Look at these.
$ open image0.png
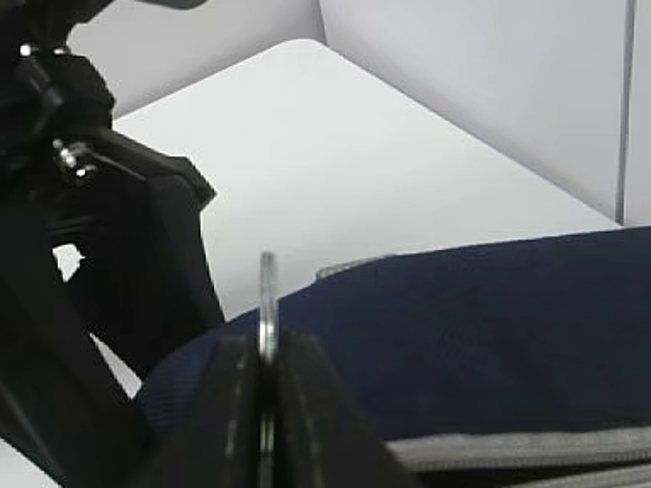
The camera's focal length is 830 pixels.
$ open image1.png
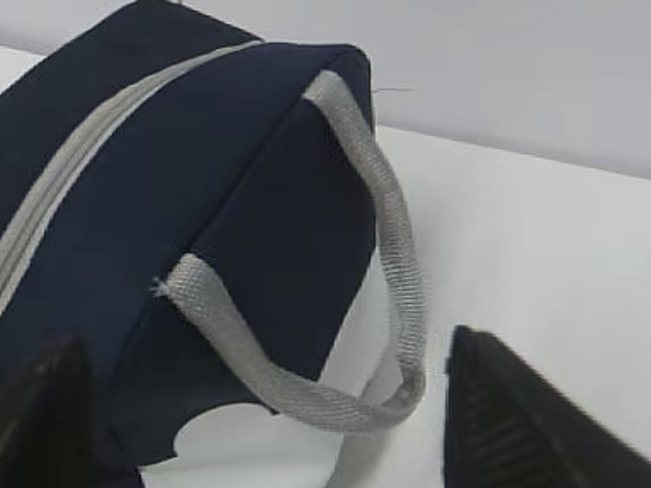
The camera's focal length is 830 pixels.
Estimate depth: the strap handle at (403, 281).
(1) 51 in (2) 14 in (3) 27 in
2
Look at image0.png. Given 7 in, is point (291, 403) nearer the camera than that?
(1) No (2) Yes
2
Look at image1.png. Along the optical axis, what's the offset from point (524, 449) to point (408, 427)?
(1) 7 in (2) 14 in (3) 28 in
2
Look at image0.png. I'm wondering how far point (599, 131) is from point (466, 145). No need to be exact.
5 in.
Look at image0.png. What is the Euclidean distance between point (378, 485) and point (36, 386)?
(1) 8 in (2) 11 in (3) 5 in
3
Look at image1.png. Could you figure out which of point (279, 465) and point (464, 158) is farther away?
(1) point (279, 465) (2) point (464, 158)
2
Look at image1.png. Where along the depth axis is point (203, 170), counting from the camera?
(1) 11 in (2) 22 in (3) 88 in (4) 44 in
1
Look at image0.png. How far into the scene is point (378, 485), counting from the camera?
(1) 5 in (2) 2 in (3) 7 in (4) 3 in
4
